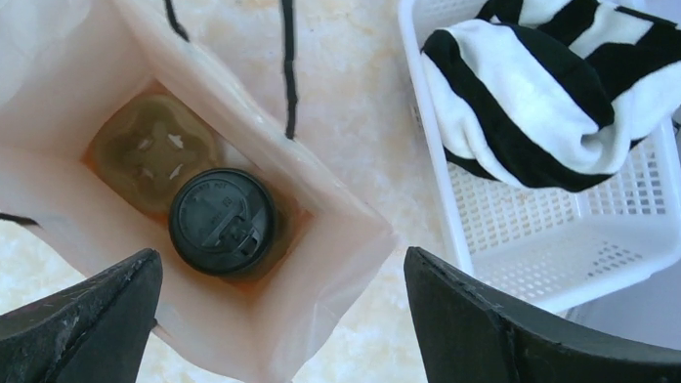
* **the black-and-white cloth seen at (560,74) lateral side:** Right.
